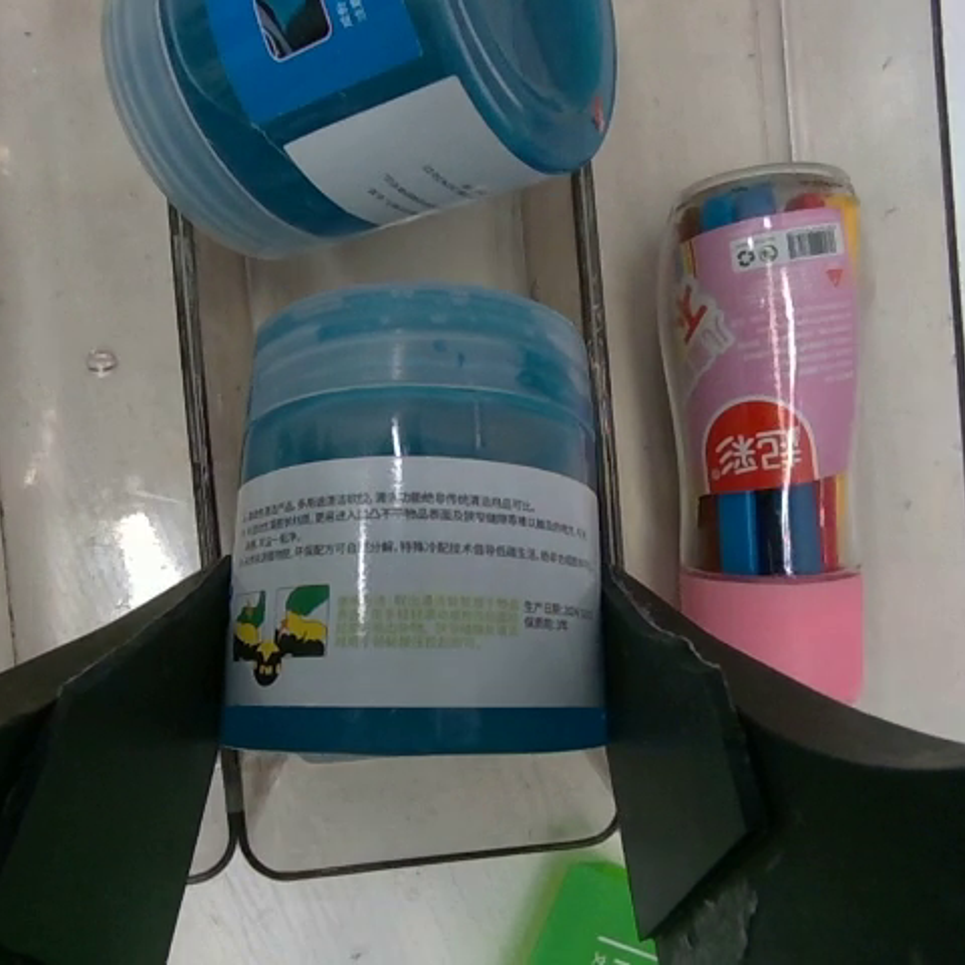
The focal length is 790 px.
Q: Under the convention that brightness falls off with distance from the lens in a depth image, which object shows up more dimly, the green highlighter at 592,929 or the blue-lidded jar at 417,588?
A: The green highlighter.
Q: If you stuck a marker halfway between the blue-lidded jar at 417,588 and the green highlighter at 592,929, which side of the marker would the green highlighter at 592,929 be on, left or right?
A: Right.
Q: The arm must reach the blue-lidded jar at 417,588, starting from the green highlighter at 592,929; which direction across the image is that, right or left?
A: Left.
Q: First claim: the blue-lidded jar at 417,588 is not nearer the camera than the green highlighter at 592,929. Second claim: the green highlighter at 592,929 is not nearer the camera than the blue-lidded jar at 417,588. Which is accurate, the first claim or the second claim?
A: The second claim.
